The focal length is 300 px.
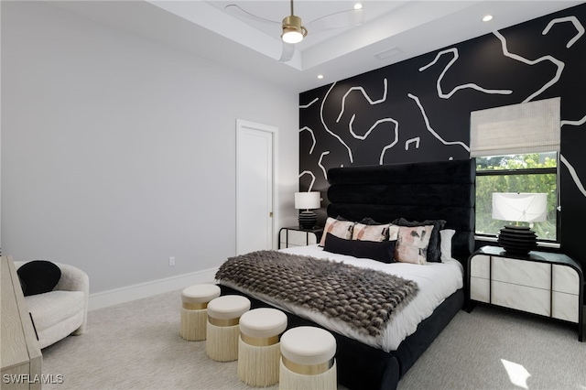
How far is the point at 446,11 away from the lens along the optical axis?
9.91 feet

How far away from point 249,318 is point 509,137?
128 inches

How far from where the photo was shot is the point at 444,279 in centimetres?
266

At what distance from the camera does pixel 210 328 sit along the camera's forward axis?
216cm

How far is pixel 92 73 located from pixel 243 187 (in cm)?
227

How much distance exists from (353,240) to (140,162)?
8.56ft

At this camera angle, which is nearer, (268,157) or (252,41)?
(252,41)

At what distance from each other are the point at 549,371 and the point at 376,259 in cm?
146

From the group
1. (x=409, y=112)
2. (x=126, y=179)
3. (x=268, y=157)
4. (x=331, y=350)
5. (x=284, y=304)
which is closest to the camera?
(x=331, y=350)

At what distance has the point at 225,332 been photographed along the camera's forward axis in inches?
83.6

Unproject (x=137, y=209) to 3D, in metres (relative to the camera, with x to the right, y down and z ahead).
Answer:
(-1.79, 0.16, 3.42)

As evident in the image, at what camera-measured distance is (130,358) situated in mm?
2172

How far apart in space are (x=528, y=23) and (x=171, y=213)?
4521mm

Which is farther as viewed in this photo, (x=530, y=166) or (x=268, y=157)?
(x=268, y=157)

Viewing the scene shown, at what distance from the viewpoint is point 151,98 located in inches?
138

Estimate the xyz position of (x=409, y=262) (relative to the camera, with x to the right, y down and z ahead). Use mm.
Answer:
(1173, 676, 2980)

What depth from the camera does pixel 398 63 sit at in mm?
4078

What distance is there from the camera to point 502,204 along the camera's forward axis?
9.37ft

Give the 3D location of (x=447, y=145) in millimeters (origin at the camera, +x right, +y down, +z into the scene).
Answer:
(1903, -616, 3658)

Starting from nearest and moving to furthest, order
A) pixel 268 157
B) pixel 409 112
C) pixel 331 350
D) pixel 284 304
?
pixel 331 350
pixel 284 304
pixel 409 112
pixel 268 157

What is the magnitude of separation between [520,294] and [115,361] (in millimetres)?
3456

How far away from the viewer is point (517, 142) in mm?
3172
